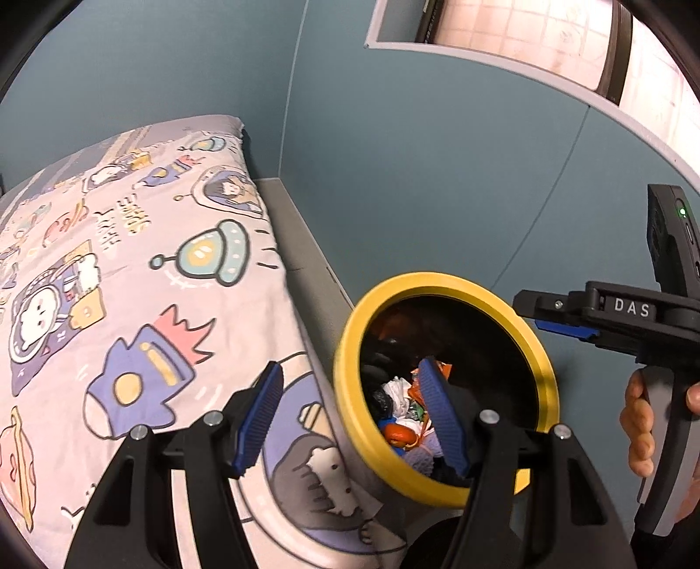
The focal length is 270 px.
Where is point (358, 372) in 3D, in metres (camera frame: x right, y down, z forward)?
(0.007, 0.064, 0.224)

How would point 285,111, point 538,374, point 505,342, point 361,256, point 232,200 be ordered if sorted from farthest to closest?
point 285,111 → point 361,256 → point 232,200 → point 505,342 → point 538,374

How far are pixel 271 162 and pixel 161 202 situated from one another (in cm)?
124.9

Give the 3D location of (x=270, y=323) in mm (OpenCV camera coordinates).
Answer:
(-98, 32, 317)

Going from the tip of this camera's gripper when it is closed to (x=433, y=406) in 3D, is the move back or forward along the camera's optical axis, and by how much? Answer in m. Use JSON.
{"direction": "back", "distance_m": 0.033}

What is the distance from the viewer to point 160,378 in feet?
0.77

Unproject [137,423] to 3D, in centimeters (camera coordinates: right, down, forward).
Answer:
(-22.3, 13.2, 19.3)

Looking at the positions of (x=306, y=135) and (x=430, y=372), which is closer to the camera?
(x=430, y=372)

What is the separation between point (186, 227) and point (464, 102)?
1.856 ft

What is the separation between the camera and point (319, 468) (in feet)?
0.70

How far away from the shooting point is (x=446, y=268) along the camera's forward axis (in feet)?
1.81

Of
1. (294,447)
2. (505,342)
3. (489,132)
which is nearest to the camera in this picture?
(294,447)

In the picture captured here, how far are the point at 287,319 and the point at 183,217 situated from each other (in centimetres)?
30.5

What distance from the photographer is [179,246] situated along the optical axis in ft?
1.20

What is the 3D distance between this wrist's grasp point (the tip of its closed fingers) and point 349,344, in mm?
108

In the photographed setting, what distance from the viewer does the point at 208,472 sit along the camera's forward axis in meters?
0.05

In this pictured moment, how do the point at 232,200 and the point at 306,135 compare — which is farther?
the point at 306,135

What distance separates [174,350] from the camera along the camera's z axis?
261 mm

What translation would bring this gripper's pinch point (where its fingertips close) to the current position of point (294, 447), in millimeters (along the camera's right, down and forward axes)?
(-53, 107, 93)

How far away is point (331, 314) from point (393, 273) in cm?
32.1

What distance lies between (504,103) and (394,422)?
57.1 cm

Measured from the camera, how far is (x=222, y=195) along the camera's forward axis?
49.1cm

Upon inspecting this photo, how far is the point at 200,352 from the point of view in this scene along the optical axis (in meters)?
0.27

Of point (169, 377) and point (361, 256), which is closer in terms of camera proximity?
point (169, 377)

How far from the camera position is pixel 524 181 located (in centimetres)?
33.7

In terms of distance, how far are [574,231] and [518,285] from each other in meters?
0.14

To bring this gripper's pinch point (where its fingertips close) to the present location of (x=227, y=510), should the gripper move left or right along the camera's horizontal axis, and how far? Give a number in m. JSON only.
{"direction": "left", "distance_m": 0.027}
